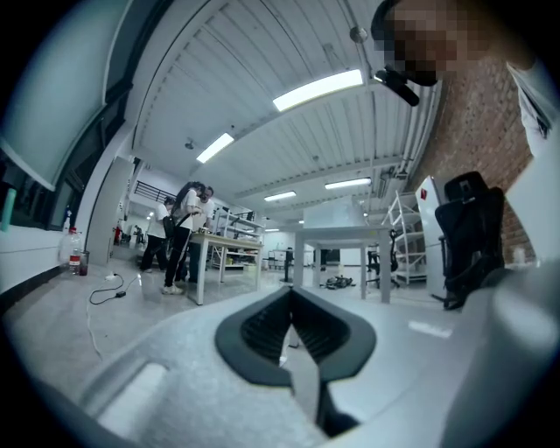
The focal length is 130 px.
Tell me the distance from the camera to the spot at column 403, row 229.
about 2.01 m

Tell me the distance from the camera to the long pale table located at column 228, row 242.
about 1.43 m

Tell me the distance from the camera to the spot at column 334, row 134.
about 2.12 m

